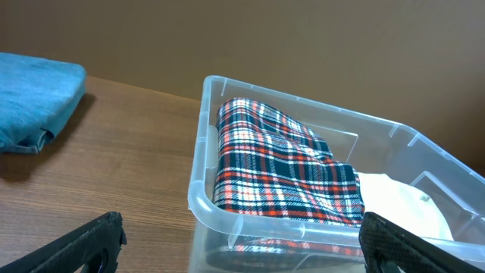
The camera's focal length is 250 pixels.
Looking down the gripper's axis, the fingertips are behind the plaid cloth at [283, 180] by 133 mm.
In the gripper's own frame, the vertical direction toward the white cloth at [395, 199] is down.
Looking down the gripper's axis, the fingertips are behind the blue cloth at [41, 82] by 307 mm.
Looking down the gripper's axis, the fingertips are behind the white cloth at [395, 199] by 204 mm.
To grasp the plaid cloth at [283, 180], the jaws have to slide right.
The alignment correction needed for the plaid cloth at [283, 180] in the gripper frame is 40 mm to the right and 76 mm down.
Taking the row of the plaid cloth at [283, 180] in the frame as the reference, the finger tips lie below it.
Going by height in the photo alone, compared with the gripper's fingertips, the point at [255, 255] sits lower.
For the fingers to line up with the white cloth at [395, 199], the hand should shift 216 mm to the right.
